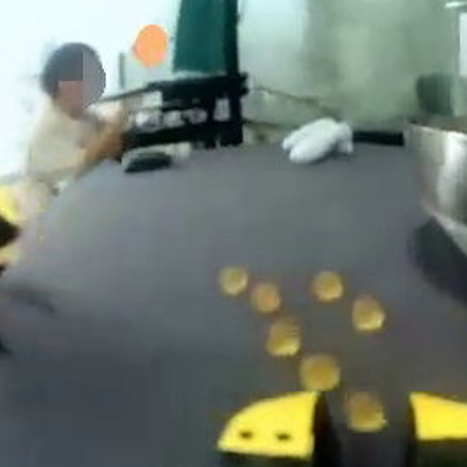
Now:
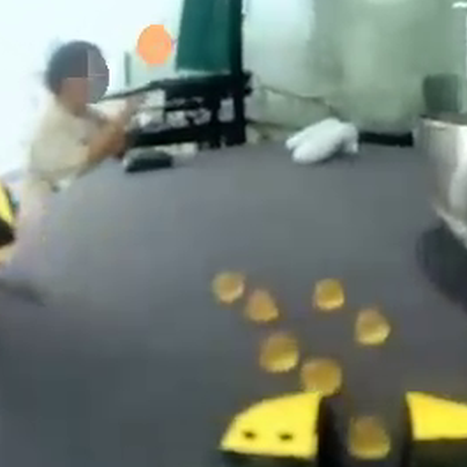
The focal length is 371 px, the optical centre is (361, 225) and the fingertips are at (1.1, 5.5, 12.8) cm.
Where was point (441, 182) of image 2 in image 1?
[429, 182]
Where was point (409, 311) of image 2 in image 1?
[402, 300]
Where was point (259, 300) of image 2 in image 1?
[263, 292]
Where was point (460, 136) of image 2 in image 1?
[447, 141]
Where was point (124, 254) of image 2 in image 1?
[127, 253]
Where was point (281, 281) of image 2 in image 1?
[282, 273]
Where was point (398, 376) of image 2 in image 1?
[393, 362]
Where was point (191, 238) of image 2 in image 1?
[193, 236]
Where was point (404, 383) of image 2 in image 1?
[399, 368]
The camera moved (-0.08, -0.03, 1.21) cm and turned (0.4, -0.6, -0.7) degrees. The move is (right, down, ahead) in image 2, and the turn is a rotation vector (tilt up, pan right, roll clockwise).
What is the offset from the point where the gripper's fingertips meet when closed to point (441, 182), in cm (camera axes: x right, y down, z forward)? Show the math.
Match in image 1: (429, 182)
Lens distortion: small
With the camera's turn undone = (429, 182) rotated by (-0.4, 0.6, 0.7) degrees = (433, 185)
Disparity in x = 433 - 441 = -8 px, too small to triangulate
Depth ≈ 18.0 cm
Right of the camera = (x - centre x) · depth / focal length = (441 - 361) · 18.0 / 371 = 3.9 cm
Down from the camera = (y - centre y) · depth / focal length = (182 - 225) · 18.0 / 371 = -2.1 cm
Offset = (right, down, depth) - fingertips = (3.9, -2.1, 18.0) - (1.1, 5.5, 12.8) = (2.8, -7.6, 5.2) cm
Is that point where the fingertips would close? no
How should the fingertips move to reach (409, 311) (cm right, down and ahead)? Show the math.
Match in image 1: (402, 300)
Lens distortion: small
With the camera's turn undone = (402, 300) rotated by (-0.4, 0.6, 0.7) degrees = (405, 303)
Disparity in y = 303 - 311 = -8 px, too small to triangulate
Depth ≈ 18.6 cm
Right of the camera = (x - centre x) · depth / focal length = (409 - 361) · 18.6 / 371 = 2.4 cm
Down from the camera = (y - centre y) · depth / focal length = (311 - 225) · 18.6 / 371 = 4.3 cm
Offset = (right, down, depth) - fingertips = (2.4, 4.3, 18.6) - (1.1, 5.5, 12.8) = (1.3, -1.2, 5.8) cm
Is that point where the fingertips would close? no
